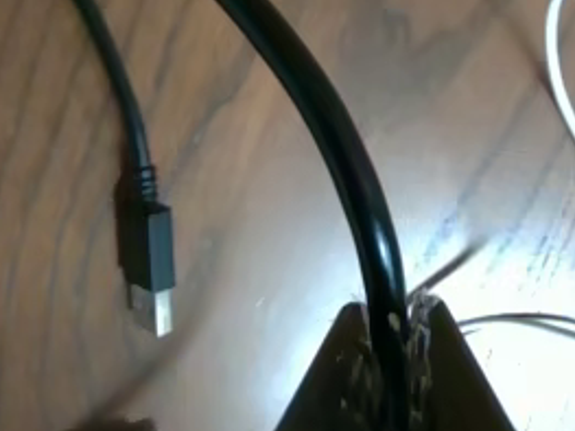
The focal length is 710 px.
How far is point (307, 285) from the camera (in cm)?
20.3
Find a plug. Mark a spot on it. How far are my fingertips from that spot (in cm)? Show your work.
Where the fingertips would meet: at (379, 379), depth ~ 9.5 cm
Plug: at (141, 213), depth ~ 18.1 cm
Forward = object depth - fingertip depth = 18.1 - 9.5 = 8.6 cm
Right of the fingertips ~ -6.1 cm
Down from the fingertips ~ -1.1 cm
Distance = sqrt(forward**2 + right**2 + down**2) = sqrt(8.6**2 + (-6.1)**2 + (-1.1)**2) = 10.6 cm
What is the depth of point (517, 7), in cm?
20.9
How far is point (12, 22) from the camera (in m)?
0.171
